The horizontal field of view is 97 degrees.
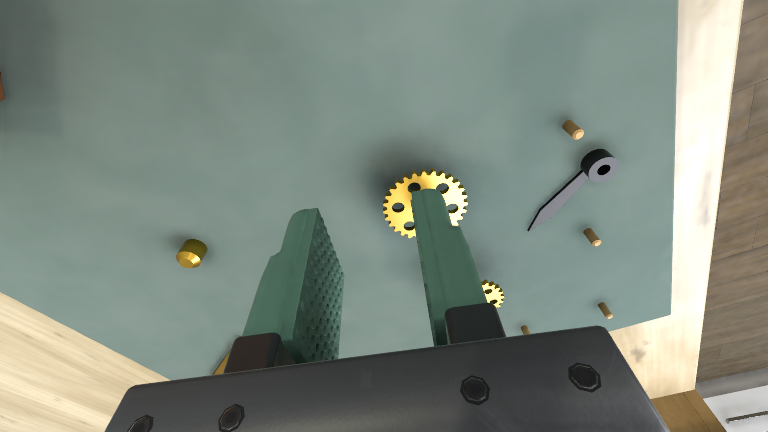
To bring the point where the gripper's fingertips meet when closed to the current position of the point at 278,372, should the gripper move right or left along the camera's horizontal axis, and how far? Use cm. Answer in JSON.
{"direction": "left", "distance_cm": 1.7}

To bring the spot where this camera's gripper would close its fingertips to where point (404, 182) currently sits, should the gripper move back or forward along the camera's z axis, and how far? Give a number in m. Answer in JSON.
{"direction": "forward", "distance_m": 0.036}

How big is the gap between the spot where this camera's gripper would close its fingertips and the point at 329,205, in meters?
0.07

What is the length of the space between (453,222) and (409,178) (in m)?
0.04

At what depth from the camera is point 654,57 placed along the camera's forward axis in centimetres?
15.2

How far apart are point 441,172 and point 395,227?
0.04 m

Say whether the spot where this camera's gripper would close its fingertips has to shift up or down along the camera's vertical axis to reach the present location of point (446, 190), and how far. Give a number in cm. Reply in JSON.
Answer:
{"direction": "up", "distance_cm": 2.1}

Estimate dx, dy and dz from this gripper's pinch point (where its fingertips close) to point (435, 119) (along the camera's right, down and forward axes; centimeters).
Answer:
(2.9, -5.6, 3.5)

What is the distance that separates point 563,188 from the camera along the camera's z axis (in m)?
0.19

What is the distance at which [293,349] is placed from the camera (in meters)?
0.08

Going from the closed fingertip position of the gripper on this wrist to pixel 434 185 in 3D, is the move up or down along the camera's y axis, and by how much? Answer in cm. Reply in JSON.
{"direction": "up", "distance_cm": 2.4}

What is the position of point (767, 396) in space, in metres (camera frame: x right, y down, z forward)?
(2.053, 0.966, 1.821)

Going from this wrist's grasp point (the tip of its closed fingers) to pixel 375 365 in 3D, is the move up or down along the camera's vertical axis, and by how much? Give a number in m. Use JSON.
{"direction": "down", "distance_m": 0.020}

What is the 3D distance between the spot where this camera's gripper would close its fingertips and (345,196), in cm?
6.7

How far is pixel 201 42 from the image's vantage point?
0.467 feet

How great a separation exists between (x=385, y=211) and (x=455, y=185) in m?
0.04

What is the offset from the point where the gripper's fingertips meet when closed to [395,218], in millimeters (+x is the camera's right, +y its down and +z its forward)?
(10, -7, 50)

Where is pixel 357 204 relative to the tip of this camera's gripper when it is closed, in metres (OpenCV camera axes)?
(-0.012, -0.015, 0.066)

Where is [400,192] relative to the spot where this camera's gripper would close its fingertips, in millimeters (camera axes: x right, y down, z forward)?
(12, -20, 40)

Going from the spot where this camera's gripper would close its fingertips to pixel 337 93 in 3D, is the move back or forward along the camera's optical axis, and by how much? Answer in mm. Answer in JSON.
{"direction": "forward", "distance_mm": 26}
